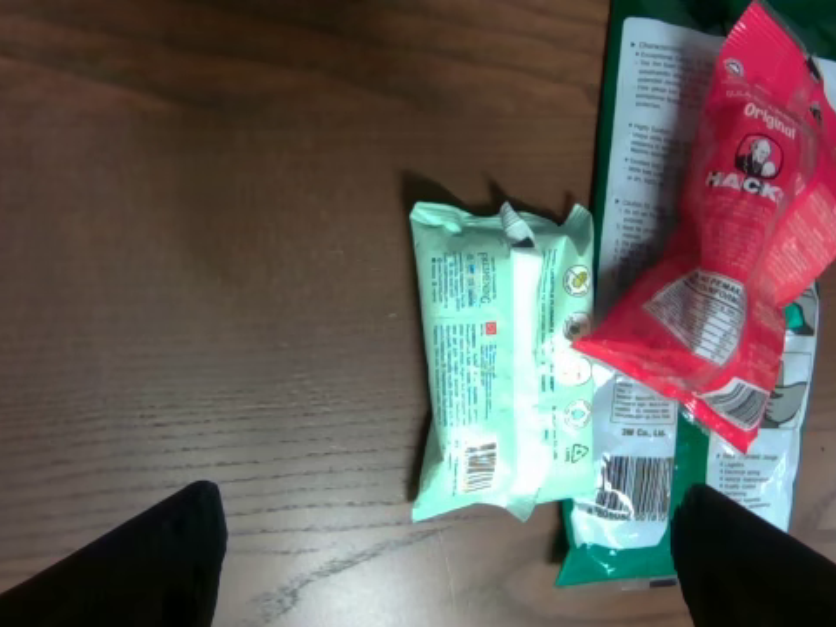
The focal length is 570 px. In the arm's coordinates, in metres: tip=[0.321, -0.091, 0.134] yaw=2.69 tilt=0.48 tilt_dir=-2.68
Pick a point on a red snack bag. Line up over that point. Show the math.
Red snack bag: at (786, 190)
Where the gripper would land: (334, 366)
Error right in the image ≈ 0.161 m
Error up in the image ≈ 0.072 m
Image right, in the arm's axes = (cos(yaw), sin(yaw)) = (cos(2.69), sin(2.69)) = (-0.900, 0.436)
Image up, in the arm's axes = (-sin(yaw), cos(yaw)) = (-0.436, -0.900)
Move = error right * image right + error up * image up = 0.161 * (-0.900, 0.436) + 0.072 * (-0.436, -0.900) = (-0.176, 0.005) m
New position = tip + move = (0.321, -0.091) + (-0.176, 0.005) = (0.145, -0.086) m
Length of the move = sqrt((-0.176)^2 + 0.005^2) = 0.176 m
Lined up to begin with (within 0.02 m)? 0.176 >= 0.02, so no
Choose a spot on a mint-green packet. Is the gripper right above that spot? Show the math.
Mint-green packet: at (504, 263)
Where the gripper would land: (334, 366)
Error right in the image ≈ 0.062 m
Error up in the image ≈ 0.044 m
Image right, in the arm's axes = (cos(yaw), sin(yaw)) = (cos(2.69), sin(2.69)) = (-0.900, 0.436)
Image up, in the arm's axes = (-sin(yaw), cos(yaw)) = (-0.436, -0.900)
Move = error right * image right + error up * image up = 0.062 * (-0.900, 0.436) + 0.044 * (-0.436, -0.900) = (-0.075, -0.013) m
New position = tip + move = (0.321, -0.091) + (-0.075, -0.013) = (0.246, -0.104) m
Length of the move = sqrt((-0.075)^2 + (-0.013)^2) = 0.076 m
Lined up (within 0.02 m)? 0.076 >= 0.02, so no
